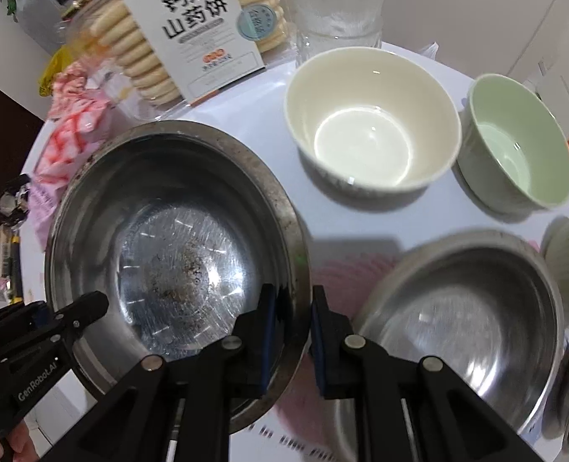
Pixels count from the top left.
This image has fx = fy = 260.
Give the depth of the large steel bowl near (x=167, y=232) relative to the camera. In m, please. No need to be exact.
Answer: 0.17 m
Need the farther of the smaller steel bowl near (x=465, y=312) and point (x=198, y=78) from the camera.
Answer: point (x=198, y=78)
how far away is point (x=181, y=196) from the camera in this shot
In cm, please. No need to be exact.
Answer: 16 cm
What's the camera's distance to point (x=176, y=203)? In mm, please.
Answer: 166 mm
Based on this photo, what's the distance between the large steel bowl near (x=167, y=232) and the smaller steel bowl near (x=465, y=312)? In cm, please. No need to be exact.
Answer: 23 cm
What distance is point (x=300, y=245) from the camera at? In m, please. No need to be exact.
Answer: 0.11 m
